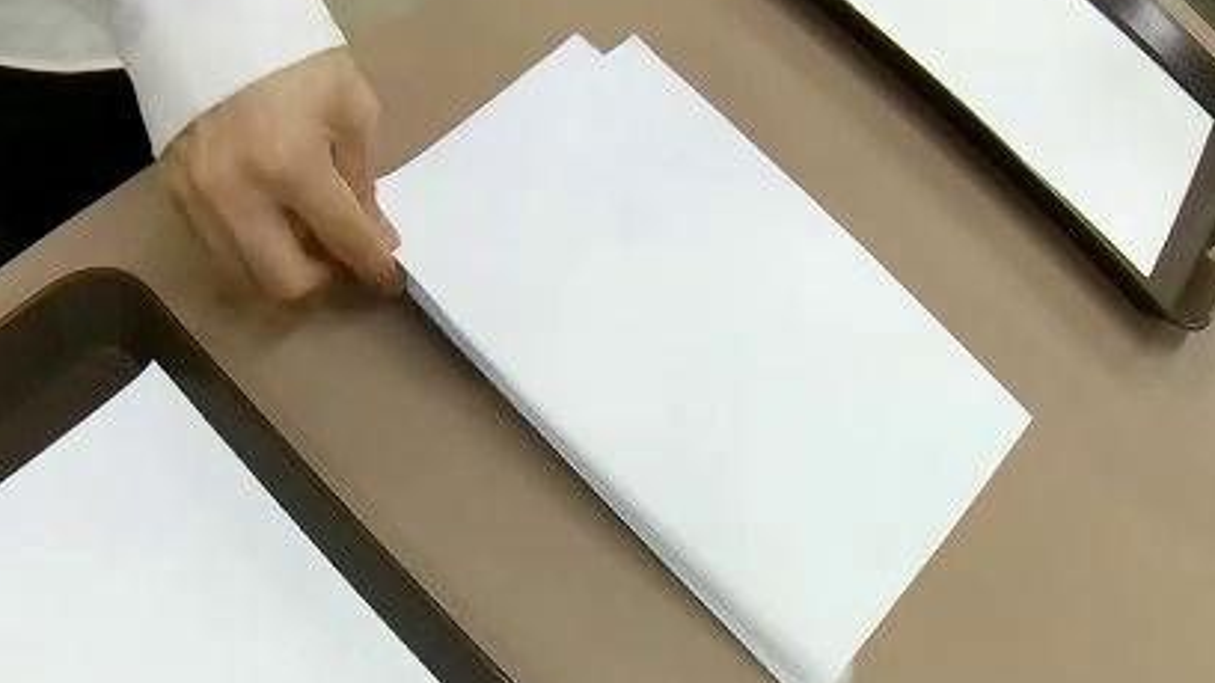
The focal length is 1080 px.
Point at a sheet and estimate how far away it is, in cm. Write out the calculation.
Location: (735, 375)
Endpoints: (472, 115), (921, 565)
Apparent size = sqrt((921 - 472)^2 + (565 - 115)^2) = 636 px
Real size: about 30.5 cm
Depth = focal length * real size / apparent size = 1080 * 30.5 / 636 = 51.8 cm
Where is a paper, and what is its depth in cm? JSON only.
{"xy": [1106, 129], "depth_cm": 63.6}
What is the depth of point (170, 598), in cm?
38.7
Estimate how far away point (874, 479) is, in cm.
49.1
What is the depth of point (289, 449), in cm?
39.8
